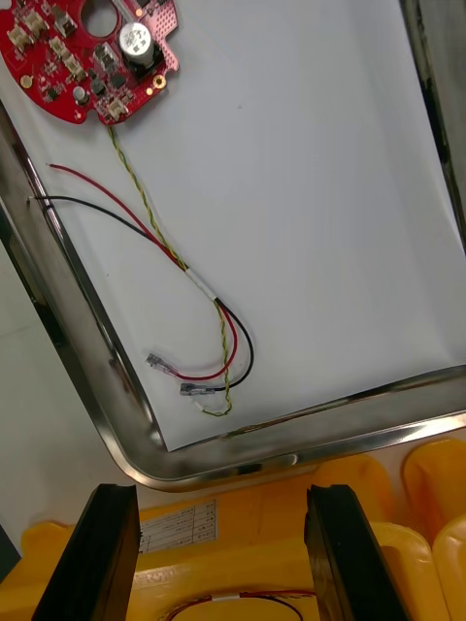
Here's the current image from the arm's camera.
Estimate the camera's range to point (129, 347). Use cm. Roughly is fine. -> 25
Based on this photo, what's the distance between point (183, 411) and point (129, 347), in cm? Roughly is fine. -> 6
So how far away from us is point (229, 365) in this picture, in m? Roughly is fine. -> 0.25
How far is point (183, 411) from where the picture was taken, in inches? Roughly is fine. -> 10
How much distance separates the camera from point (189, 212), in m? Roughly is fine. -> 0.22
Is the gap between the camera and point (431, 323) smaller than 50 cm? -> yes
